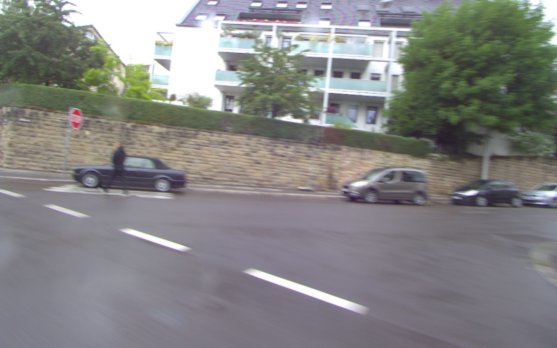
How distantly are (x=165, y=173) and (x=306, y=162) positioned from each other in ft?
30.7

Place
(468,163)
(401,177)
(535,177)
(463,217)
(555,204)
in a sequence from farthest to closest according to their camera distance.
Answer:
(535,177) → (468,163) → (555,204) → (401,177) → (463,217)

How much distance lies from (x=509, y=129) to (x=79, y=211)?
81.8 feet

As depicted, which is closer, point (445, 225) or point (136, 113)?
point (445, 225)

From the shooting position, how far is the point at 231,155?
18.4m

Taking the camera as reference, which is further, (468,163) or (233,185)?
(468,163)

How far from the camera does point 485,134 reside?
25.6 metres

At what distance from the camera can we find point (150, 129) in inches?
677

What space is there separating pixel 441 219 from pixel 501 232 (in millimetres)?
1842

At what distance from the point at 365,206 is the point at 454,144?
570 inches

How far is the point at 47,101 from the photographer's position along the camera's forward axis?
16.1 meters

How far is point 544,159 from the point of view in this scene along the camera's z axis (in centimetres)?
2516

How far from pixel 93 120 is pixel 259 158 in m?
8.94

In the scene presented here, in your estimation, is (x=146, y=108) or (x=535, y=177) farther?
(x=535, y=177)

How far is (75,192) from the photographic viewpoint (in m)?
10.1

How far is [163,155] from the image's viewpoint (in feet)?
56.8

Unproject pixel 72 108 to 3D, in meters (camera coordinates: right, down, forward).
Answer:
(-9.07, -2.76, 13.95)

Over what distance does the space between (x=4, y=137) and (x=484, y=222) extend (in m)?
21.8

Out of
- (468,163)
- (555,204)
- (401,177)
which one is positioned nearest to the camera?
(401,177)

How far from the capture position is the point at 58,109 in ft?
53.2

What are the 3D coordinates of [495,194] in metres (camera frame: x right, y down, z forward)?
(11.71, 1.07, 17.74)

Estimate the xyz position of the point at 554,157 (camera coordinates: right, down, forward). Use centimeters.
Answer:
(2251, -132, 2686)

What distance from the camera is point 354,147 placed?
20.6 metres
